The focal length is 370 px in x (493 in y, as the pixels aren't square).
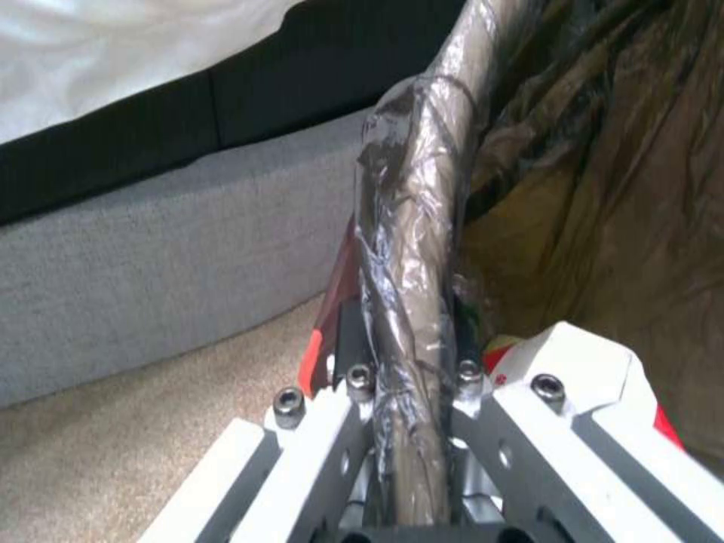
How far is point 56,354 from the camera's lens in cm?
37.6

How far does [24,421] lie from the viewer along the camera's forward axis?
37.0 centimetres

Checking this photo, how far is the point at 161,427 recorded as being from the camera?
0.39 m

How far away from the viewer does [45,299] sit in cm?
34.3

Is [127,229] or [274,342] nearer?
[127,229]

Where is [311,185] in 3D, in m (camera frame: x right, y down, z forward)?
(-0.057, -0.077, 0.424)

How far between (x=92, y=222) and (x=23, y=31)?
0.526 ft

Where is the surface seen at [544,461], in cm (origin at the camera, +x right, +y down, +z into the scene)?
(3.7, 2.8, 7.4)

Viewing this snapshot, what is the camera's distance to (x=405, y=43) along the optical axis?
17.04 inches

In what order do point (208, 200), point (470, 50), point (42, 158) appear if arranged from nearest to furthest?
point (470, 50), point (42, 158), point (208, 200)

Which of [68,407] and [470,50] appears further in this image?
[68,407]

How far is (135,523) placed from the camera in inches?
13.19

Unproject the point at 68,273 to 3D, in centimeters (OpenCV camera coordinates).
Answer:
(-27.3, -0.2, 34.3)

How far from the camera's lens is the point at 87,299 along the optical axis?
0.36 m

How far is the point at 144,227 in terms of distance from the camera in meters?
0.36

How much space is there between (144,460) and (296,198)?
25.3 cm

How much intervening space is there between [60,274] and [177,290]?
0.10 metres

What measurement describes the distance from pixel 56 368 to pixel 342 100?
1.233 feet

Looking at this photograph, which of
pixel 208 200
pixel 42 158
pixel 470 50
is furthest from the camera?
pixel 208 200

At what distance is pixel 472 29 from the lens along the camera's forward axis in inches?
5.45

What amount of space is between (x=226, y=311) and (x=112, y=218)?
14.8 cm

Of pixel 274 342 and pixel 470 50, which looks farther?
pixel 274 342

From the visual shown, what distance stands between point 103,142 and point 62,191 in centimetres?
4.5
